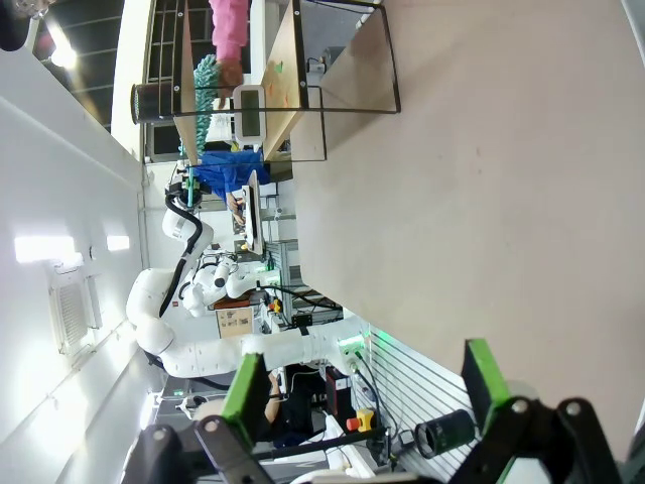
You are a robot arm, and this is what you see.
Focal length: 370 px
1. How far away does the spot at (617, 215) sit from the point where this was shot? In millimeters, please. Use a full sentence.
The camera is separated from the spot at (617, 215) by 212 mm.
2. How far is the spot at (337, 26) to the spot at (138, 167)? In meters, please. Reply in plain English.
Straight-line distance, the spot at (337, 26) to the spot at (138, 167): 3.928 m.
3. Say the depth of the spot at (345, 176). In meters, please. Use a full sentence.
Along the camera's viewing axis, the spot at (345, 176) is 0.867 m out.
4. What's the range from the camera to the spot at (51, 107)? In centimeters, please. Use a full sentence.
The camera sees the spot at (51, 107) at a depth of 242.2 cm.
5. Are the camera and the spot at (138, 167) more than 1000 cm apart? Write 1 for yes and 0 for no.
0
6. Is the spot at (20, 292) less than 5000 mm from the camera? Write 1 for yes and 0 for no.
1
